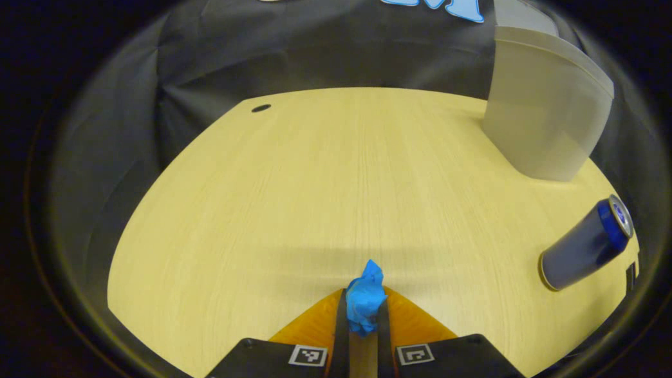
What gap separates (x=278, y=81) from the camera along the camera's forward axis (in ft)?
1.87

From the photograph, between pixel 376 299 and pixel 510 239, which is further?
pixel 510 239

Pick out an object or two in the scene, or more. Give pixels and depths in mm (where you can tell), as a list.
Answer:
- light wooden desk (347, 184): 243 mm
- grey bin (544, 116)
- blue crumpled paper (365, 296): 110 mm
- blue pop can (586, 244)

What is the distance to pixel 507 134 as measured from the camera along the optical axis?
0.859ft

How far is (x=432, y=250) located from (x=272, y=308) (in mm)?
155

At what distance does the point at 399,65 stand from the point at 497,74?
1.118ft

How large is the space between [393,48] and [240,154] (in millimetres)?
531

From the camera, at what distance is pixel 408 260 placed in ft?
0.54

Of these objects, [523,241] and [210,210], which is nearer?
[523,241]

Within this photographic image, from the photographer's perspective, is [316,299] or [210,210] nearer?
[316,299]

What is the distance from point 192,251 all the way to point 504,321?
0.34 m

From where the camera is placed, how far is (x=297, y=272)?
0.546 ft

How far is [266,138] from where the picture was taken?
0.35m

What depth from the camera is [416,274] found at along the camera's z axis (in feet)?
0.50

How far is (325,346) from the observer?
0.06 m

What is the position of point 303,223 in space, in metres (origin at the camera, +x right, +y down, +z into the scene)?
(-0.034, 0.040, 0.206)

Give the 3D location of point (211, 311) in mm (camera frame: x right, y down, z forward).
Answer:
(-126, 128, 137)

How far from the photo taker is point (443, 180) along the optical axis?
234 mm
